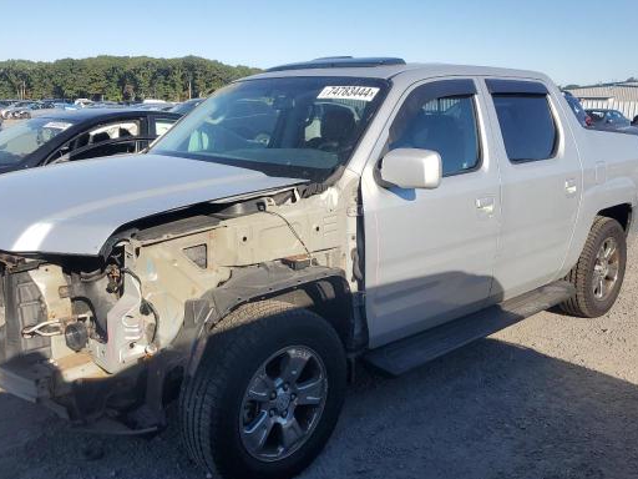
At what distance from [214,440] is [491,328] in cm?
208

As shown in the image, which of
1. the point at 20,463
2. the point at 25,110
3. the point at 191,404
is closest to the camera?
the point at 191,404

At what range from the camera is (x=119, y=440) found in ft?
11.6

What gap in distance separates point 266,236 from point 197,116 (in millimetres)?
1749

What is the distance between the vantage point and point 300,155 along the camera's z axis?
3656mm

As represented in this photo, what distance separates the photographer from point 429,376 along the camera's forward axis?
4.43 meters

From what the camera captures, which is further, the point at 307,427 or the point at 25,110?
the point at 25,110

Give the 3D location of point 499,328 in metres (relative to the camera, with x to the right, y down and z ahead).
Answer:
(1.16, 0.57, 4.20)

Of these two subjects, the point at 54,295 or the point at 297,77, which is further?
the point at 297,77

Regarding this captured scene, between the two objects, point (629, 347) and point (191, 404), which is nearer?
point (191, 404)

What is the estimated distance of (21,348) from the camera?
2888 millimetres

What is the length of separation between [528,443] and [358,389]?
108 centimetres

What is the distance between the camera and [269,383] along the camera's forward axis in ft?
9.96

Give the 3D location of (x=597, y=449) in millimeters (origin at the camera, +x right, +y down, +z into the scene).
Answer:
(1514, 1142, 3562)

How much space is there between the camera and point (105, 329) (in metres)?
2.95

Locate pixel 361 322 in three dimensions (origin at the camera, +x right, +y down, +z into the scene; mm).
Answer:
(233, 450, 3528)

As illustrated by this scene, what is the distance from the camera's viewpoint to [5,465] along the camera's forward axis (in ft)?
10.7

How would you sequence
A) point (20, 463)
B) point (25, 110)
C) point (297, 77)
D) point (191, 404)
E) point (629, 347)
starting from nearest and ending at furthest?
1. point (191, 404)
2. point (20, 463)
3. point (297, 77)
4. point (629, 347)
5. point (25, 110)

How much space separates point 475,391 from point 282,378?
1679 millimetres

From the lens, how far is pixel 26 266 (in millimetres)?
2851

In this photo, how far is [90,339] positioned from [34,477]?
0.86 meters

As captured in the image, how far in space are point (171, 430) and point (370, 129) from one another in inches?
79.4

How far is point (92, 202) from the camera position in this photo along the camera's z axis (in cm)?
284
